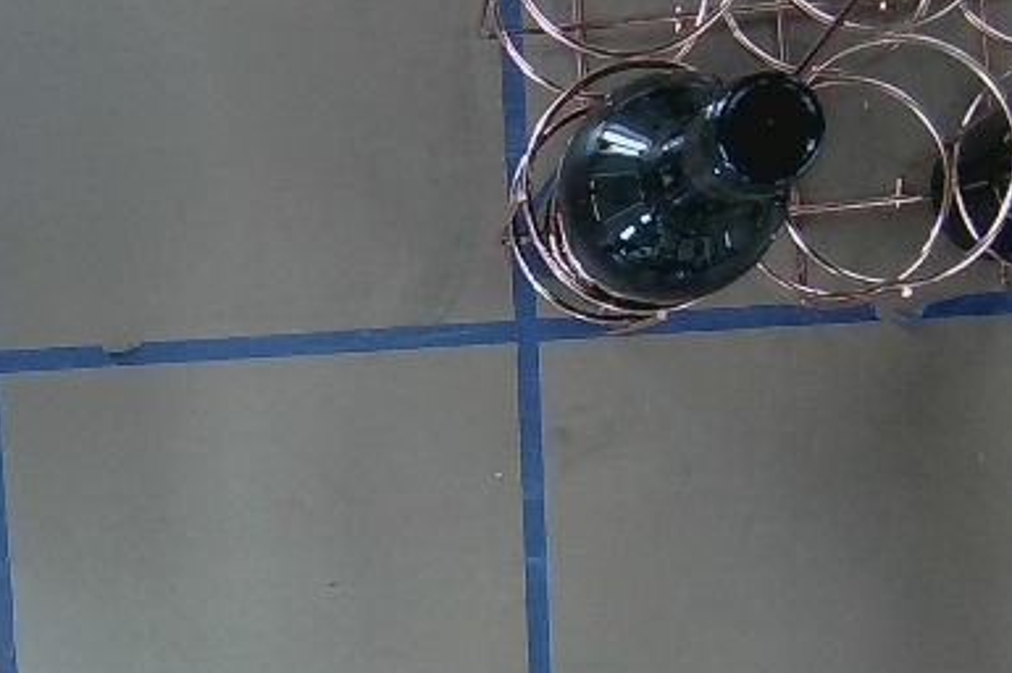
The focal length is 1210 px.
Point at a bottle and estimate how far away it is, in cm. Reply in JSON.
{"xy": [753, 132], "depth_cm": 28.6}
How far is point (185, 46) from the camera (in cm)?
53.6
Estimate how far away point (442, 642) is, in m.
0.554
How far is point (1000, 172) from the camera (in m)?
0.452
